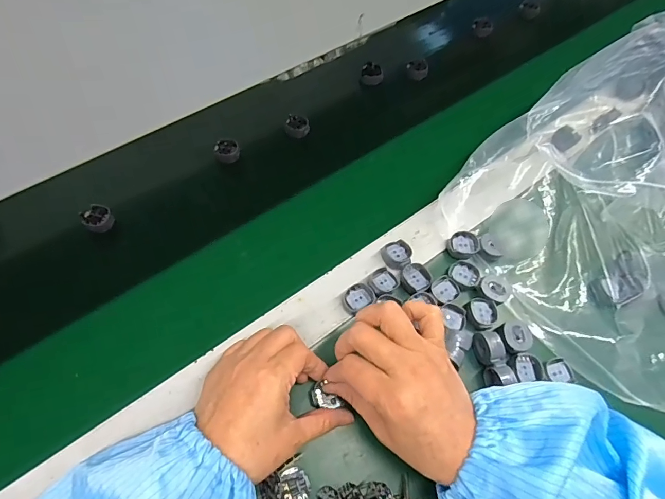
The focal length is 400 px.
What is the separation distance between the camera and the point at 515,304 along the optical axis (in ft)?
1.34

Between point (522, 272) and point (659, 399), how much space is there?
0.15 m

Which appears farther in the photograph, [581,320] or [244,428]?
[581,320]

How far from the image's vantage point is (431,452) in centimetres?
27.3

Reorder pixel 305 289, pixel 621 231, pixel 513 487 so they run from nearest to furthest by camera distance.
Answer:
pixel 513 487, pixel 305 289, pixel 621 231

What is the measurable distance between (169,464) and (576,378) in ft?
1.12

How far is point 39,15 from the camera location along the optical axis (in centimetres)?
48.9

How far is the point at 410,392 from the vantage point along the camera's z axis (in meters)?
0.27

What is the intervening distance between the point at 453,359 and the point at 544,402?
0.08m

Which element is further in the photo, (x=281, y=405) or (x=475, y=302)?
(x=475, y=302)

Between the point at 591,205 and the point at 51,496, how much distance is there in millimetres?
558

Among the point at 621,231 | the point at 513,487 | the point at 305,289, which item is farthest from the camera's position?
the point at 621,231

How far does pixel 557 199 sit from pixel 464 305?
0.593ft

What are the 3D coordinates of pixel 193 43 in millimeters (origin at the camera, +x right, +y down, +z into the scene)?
(-230, -340, 651)

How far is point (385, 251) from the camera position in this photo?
40.2 centimetres

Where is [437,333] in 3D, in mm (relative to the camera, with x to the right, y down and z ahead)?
(78, 63, 308)

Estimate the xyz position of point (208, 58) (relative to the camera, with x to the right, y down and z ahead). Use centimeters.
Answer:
(-20.8, -31.8, 65.9)

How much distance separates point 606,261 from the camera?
1.385ft

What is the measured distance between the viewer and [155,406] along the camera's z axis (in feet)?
1.06

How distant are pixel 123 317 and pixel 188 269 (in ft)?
0.25

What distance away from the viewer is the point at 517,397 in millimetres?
298

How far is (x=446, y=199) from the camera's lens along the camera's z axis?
1.437 feet
